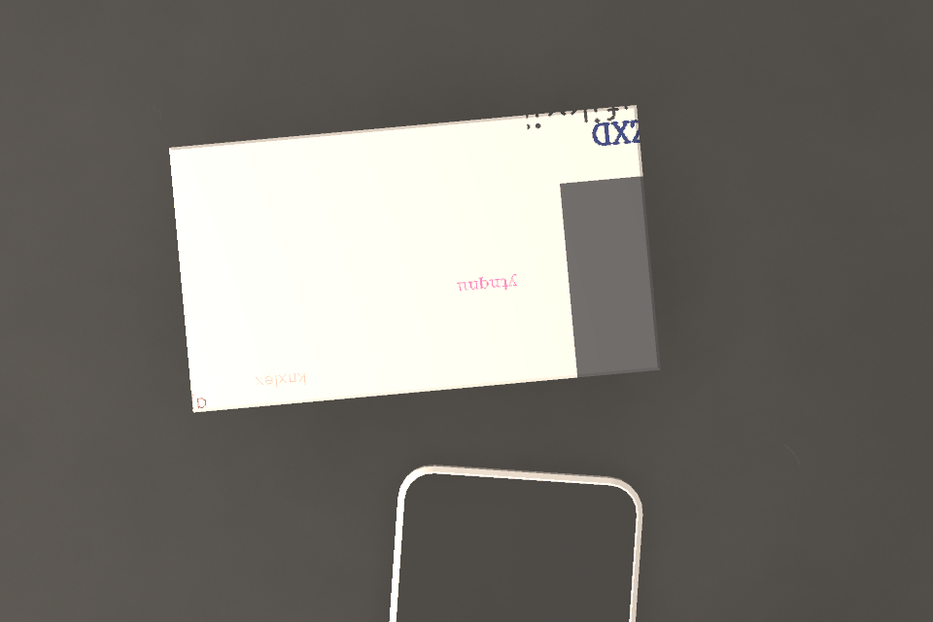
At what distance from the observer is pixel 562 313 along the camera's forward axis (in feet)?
1.461

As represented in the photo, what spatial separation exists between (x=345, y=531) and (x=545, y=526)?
6.0 cm

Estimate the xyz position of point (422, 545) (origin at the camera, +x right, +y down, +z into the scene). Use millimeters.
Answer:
(-13, 69, 516)

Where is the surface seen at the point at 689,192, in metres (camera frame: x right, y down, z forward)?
(0.067, -0.035, 0.524)

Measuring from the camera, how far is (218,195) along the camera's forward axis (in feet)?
1.461

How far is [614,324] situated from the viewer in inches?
17.53

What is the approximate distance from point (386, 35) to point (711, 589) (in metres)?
0.193

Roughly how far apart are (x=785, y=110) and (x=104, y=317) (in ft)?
0.700

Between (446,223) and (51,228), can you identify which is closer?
(446,223)

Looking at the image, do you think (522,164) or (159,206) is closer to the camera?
(522,164)

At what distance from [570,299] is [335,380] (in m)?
0.063

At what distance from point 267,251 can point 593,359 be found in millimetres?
87

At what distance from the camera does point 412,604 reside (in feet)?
1.692

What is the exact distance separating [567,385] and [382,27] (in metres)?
0.121

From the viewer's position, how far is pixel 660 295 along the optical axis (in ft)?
1.720

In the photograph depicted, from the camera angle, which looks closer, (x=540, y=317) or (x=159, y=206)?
(x=540, y=317)

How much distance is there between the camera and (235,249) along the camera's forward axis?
1.461 ft

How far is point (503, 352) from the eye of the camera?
0.445 meters

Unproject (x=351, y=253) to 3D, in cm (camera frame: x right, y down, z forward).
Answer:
(-2.9, -1.5, 44.5)

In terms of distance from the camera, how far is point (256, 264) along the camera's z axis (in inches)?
17.53

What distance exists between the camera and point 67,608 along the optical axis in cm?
52.4
